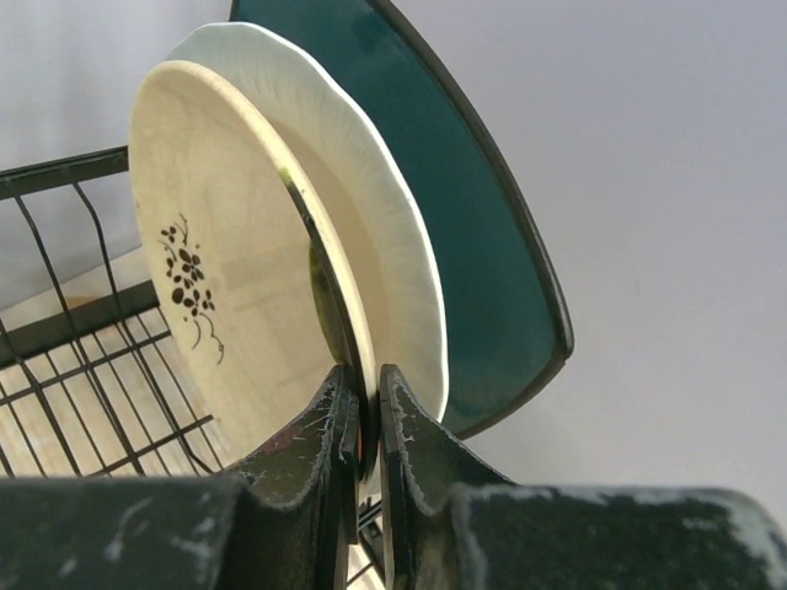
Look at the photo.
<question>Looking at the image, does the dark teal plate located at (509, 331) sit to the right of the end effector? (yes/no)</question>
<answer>yes</answer>
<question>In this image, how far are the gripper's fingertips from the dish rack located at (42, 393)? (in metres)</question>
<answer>0.357</answer>
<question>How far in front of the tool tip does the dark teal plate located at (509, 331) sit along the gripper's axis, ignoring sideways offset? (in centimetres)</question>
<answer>1.0</answer>
